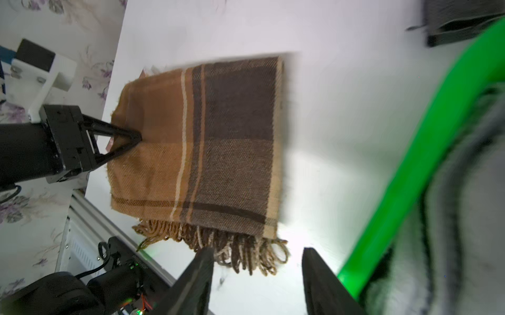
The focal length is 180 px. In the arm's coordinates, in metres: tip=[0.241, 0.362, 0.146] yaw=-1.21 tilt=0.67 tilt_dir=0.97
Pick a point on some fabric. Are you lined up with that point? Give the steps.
Fabric: pixel (197, 180)
Where the gripper would land, going straight down: (299, 209)
Offset right in the image ≈ -0.142 m
Offset up in the image ≈ 0.030 m
Image right, in the arm's axes = (cos(yaw), sin(yaw)) = (cos(-1.21), sin(-1.21)) = (0.353, -0.936)
Image up, in the arm's axes = (-sin(yaw), cos(yaw)) = (0.936, 0.353)
Move = offset right × image right + offset up × image up = -0.142 × (0.353, -0.936) + 0.030 × (0.936, 0.353) = (-0.022, 0.144) m
Target = tip + move = (0.241, 0.362) + (-0.022, 0.144) = (0.219, 0.506) m
Length of the move = √((-0.022)² + 0.144²) = 0.146 m
Lined up (within 0.02 m)? 0.146 ≥ 0.02, so no
